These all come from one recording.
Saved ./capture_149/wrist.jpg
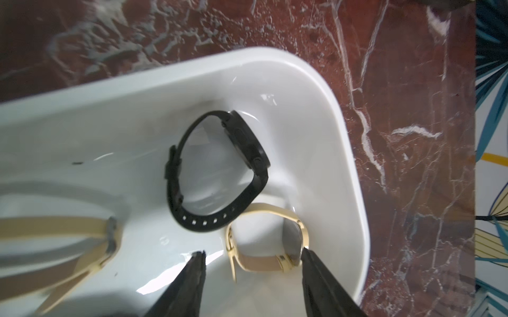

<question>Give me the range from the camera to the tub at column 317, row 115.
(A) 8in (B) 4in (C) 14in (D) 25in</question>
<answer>B</answer>
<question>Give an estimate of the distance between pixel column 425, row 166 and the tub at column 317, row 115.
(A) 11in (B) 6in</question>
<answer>A</answer>
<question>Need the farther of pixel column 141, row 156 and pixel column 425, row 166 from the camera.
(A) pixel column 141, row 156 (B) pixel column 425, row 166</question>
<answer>B</answer>
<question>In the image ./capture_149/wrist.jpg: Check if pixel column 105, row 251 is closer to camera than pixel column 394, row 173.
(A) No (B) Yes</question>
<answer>B</answer>
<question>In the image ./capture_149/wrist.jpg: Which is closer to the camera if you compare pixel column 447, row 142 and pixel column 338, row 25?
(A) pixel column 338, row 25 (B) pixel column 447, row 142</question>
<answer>A</answer>
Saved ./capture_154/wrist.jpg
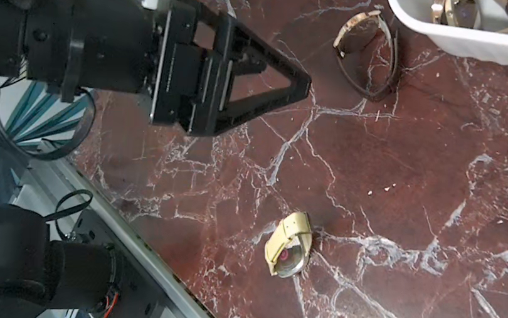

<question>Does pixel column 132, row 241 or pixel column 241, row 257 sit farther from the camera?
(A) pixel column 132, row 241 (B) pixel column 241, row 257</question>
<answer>A</answer>
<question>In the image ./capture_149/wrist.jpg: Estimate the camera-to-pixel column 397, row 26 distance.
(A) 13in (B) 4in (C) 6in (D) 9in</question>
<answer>D</answer>
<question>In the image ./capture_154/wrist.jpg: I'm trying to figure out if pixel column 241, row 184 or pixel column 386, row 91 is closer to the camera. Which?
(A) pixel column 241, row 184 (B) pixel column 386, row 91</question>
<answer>B</answer>
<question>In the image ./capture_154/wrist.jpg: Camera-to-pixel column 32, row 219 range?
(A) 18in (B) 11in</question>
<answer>A</answer>
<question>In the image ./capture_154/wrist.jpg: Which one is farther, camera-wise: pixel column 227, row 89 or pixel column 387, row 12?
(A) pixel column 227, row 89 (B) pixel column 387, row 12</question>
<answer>B</answer>
